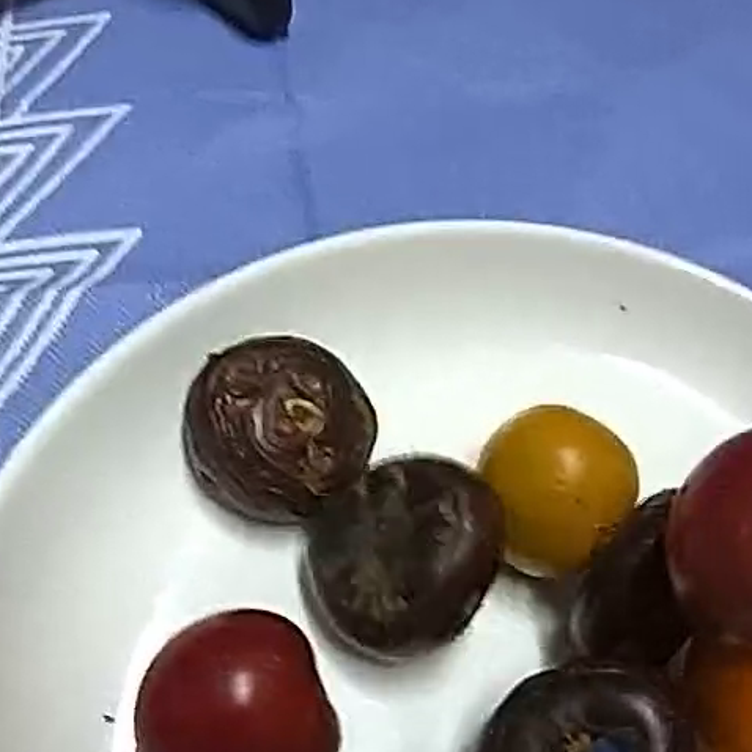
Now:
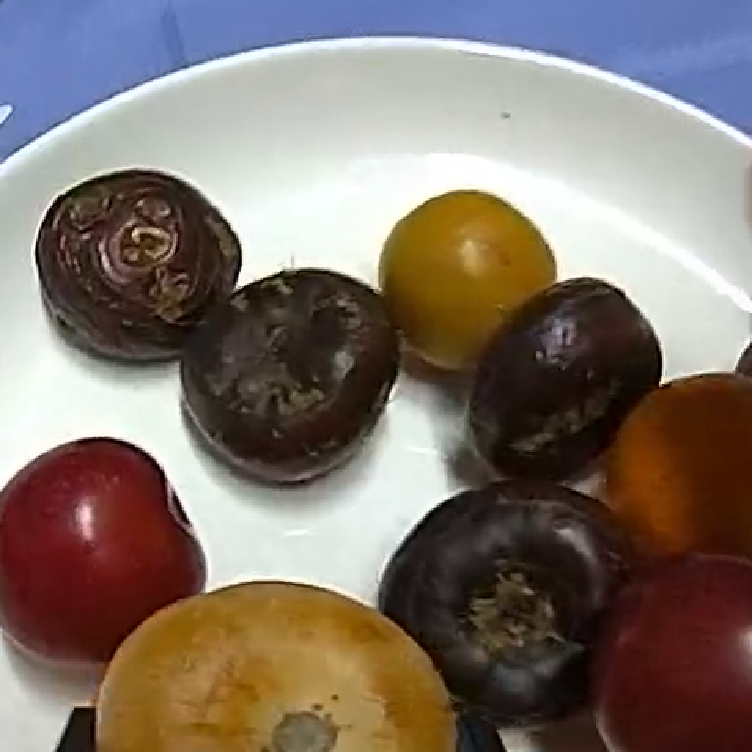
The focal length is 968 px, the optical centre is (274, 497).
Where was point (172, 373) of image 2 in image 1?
[297, 538]
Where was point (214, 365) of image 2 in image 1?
[335, 541]
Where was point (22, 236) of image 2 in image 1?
[170, 385]
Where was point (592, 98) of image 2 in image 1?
[703, 299]
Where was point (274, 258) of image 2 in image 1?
[396, 438]
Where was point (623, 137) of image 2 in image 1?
[727, 339]
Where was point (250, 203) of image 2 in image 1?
[383, 373]
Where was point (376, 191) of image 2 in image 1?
[498, 371]
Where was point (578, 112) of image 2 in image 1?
[688, 311]
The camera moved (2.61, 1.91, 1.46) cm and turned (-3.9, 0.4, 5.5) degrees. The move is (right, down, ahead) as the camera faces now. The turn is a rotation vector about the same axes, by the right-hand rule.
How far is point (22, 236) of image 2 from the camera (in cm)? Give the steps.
Same point in image 1: (170, 385)
Lens distortion: too large to triangulate
Depth by eye ~ 19.2 cm
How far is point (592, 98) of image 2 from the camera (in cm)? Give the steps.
Same point in image 1: (703, 299)
Lens distortion: too large to triangulate
Depth by eye ~ 20.8 cm
